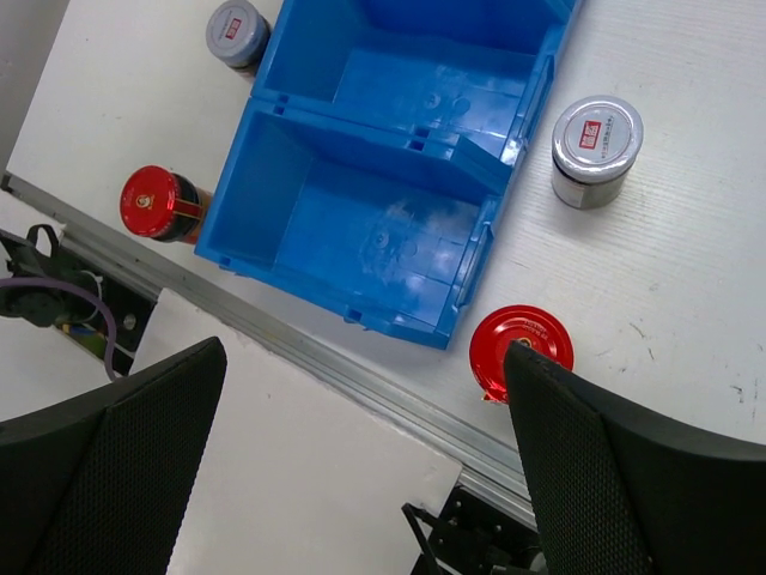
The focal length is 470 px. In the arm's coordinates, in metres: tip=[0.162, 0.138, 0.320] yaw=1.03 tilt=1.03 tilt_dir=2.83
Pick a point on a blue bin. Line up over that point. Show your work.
Blue bin: at (405, 216)
Where the gripper would land: (466, 344)
Gap right in the image ≈ -0.085 m
Gap up in the image ≈ 0.128 m
Image right, in the arm's axes = (cos(yaw), sin(yaw)) = (cos(1.03), sin(1.03)) = (0.515, 0.857)
Image up, in the arm's axes = (-sin(yaw), cos(yaw)) = (-0.857, 0.515)
Move = gap right · image right + gap up · image up = -0.085 · (0.515, 0.857) + 0.128 · (-0.857, 0.515) = (-0.153, -0.007) m
Goal = tip + move = (0.162, 0.138) + (-0.153, -0.007) = (0.009, 0.131) m
Length of the move = √((-0.153)² + (-0.007)²) = 0.153 m
Lined up already (within 0.02 m)? 0.153 ≥ 0.02, so no
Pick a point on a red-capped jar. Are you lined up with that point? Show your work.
Red-capped jar: at (163, 209)
Where the gripper would land: (466, 344)
Gap right in the image ≈ -0.267 m
Gap up in the image ≈ 0.117 m
Image right, in the arm's axes = (cos(yaw), sin(yaw)) = (cos(1.03), sin(1.03)) = (0.515, 0.857)
Image up, in the arm's axes = (-sin(yaw), cos(yaw)) = (-0.857, 0.515)
Move = gap right · image right + gap up · image up = -0.267 · (0.515, 0.857) + 0.117 · (-0.857, 0.515) = (-0.238, -0.169) m
Goal = tip + move = (0.162, 0.138) + (-0.238, -0.169) = (-0.076, -0.031) m
Length of the move = √((-0.238)² + (-0.169)²) = 0.292 m
Lined up (within 0.02 m)? 0.292 ≥ 0.02, so no
